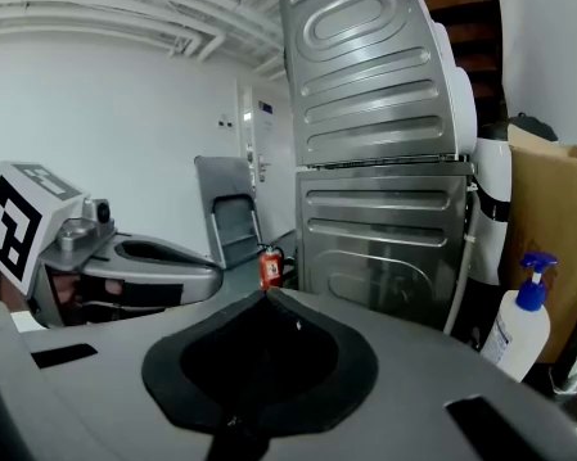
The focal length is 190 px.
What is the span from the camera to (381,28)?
331mm

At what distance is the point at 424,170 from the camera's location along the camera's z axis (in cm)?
41.0

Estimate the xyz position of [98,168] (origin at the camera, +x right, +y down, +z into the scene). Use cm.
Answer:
(-143.4, -41.0, 100.5)

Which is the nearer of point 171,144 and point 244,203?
point 171,144

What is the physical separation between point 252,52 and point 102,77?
1.780 meters

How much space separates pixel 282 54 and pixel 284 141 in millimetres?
1125

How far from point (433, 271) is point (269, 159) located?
7.078 feet

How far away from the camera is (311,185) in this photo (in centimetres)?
61.7

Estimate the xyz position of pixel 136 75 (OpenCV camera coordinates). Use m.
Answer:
(-1.304, -1.308, 1.025)

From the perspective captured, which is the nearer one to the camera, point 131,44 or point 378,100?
point 378,100

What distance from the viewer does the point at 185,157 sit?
1.561m

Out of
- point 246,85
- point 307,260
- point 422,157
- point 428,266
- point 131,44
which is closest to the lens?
point 422,157

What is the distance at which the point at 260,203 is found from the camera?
2246 mm

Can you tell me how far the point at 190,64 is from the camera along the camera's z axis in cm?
136.6

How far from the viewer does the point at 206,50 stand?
1.292 m

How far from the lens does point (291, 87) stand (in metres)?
0.553

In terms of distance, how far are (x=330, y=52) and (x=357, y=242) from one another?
586 millimetres
